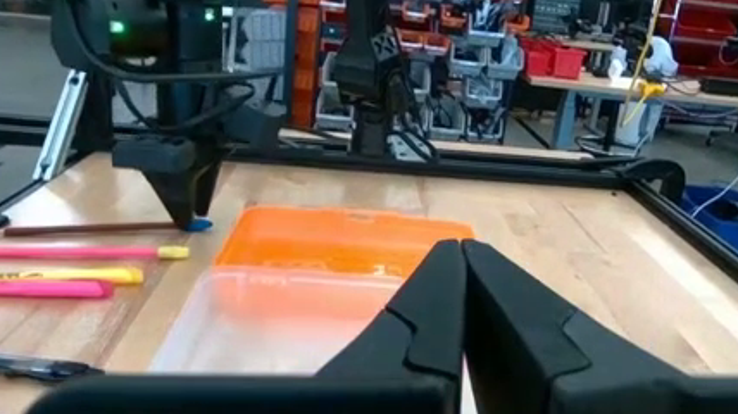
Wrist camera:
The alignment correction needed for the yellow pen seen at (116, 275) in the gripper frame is 236 mm to the left and 178 mm down.
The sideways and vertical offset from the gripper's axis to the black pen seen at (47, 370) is 224 mm to the left and 175 mm down.
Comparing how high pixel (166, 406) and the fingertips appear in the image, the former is lower.
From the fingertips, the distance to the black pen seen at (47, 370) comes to 331 mm.
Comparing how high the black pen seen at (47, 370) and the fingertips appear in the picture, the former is lower.
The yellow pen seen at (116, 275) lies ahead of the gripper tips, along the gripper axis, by 280 mm.
